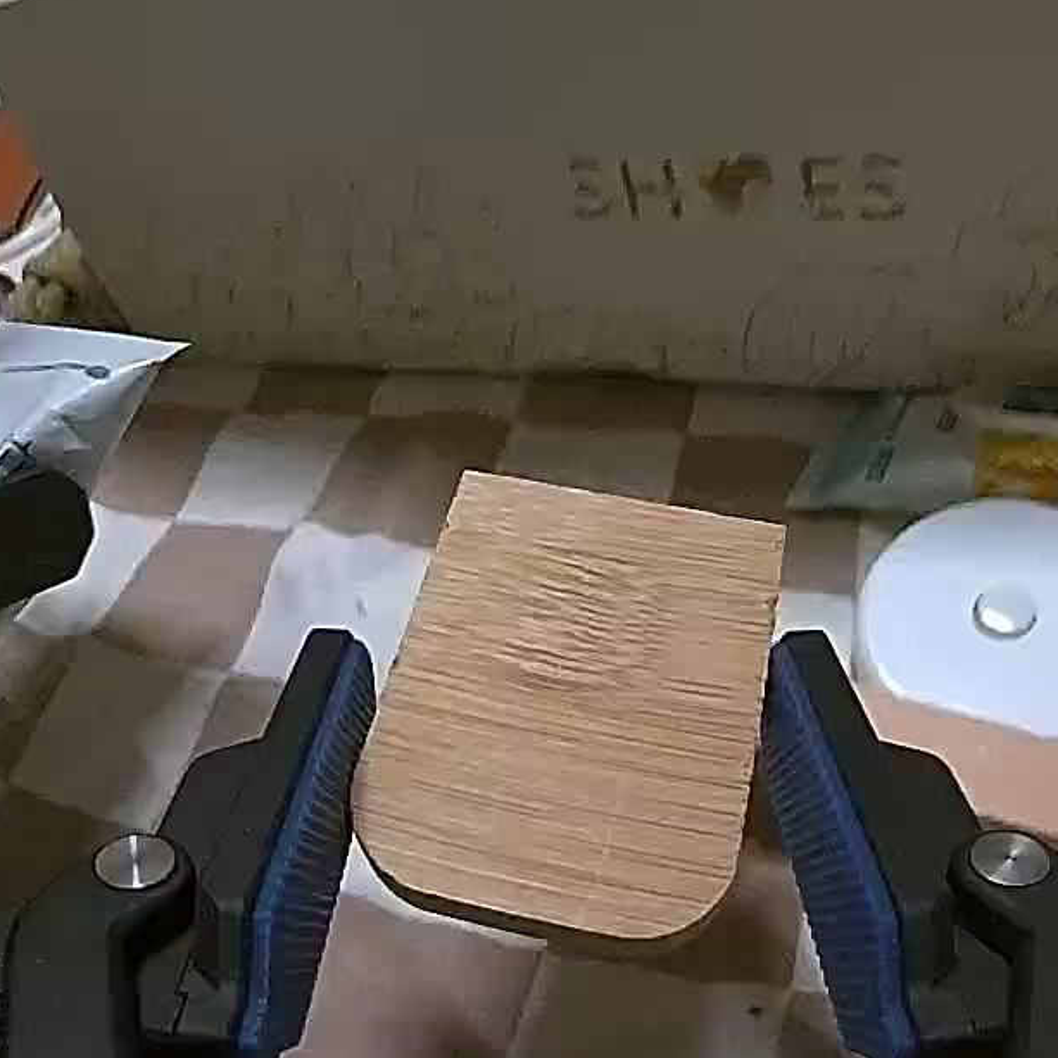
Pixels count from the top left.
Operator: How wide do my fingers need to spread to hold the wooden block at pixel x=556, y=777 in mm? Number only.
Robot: 41
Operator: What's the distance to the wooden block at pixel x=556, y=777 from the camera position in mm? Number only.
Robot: 108
